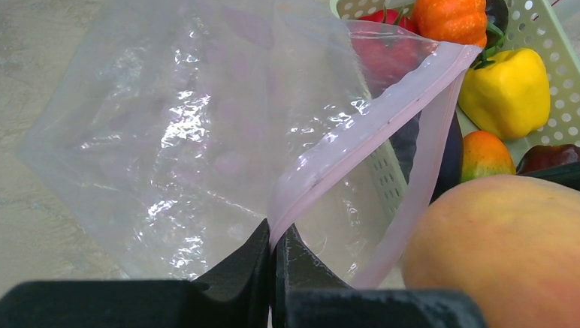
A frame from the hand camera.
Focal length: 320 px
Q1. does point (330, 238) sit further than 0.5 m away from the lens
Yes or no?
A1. no

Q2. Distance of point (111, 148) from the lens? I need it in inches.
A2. approx. 13.0 in

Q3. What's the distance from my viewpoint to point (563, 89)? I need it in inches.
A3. approx. 12.2 in

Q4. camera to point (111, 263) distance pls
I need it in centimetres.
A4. approx. 31.2 cm

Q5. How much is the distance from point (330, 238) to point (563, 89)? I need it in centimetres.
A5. approx. 27.3 cm

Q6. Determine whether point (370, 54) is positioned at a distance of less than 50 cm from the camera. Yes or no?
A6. yes

